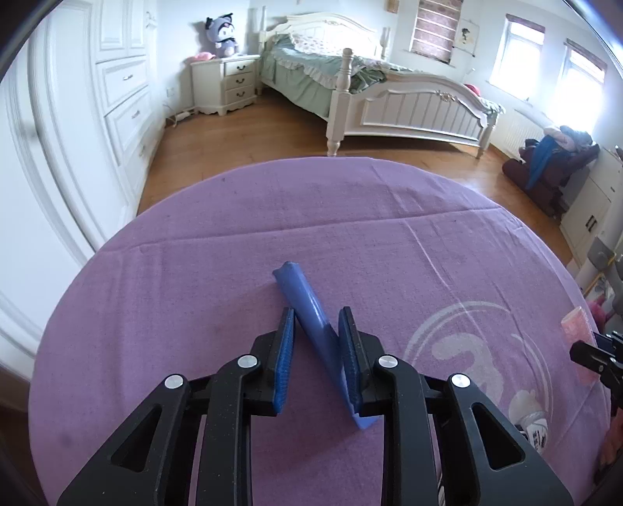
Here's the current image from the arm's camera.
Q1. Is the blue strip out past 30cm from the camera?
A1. no

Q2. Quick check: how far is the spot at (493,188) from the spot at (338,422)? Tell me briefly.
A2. Straight-line distance, the spot at (493,188) to the spot at (338,422): 223.4cm.

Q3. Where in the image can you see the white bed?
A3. (389,97)

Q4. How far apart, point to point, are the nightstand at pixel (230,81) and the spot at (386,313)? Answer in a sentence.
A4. The Euclidean distance from the nightstand at pixel (230,81) to the spot at (386,313) measures 245.1cm.

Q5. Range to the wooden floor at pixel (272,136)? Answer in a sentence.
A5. Measured from the camera, the wooden floor at pixel (272,136) is 156.3cm away.

